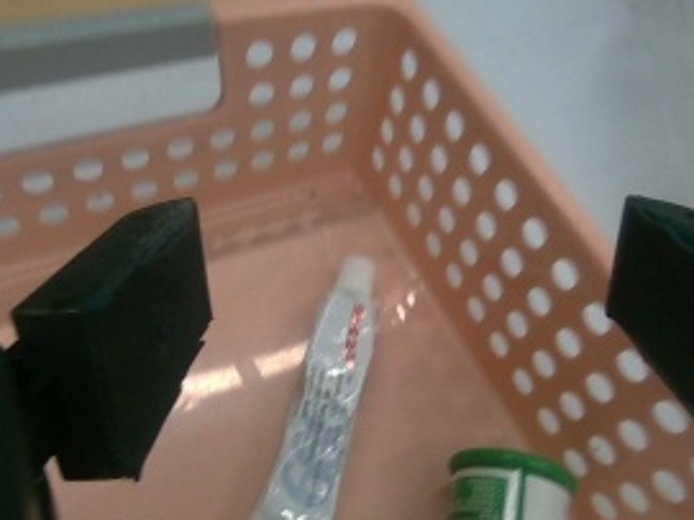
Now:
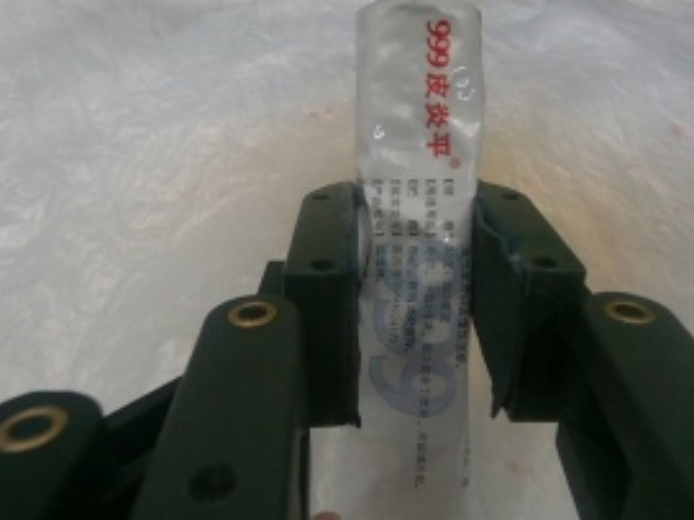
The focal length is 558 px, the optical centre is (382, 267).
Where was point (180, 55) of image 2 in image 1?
out of view
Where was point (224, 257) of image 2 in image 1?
out of view
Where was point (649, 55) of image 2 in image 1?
out of view
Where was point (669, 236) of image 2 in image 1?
out of view
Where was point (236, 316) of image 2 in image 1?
on the gripper
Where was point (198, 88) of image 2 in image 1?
out of view
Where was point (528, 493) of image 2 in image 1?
out of view
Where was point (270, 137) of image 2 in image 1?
out of view
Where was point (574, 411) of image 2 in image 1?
on the gripper
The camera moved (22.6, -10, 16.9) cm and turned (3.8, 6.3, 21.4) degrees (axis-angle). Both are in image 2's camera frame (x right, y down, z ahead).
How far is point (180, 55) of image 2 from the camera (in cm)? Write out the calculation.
Match in image 1: out of view, so can't triangulate
Depth by eye ≈ 21.5 cm
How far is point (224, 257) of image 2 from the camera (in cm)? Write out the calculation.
Match in image 1: out of view, so can't triangulate
Depth by eye ≈ 15.9 cm
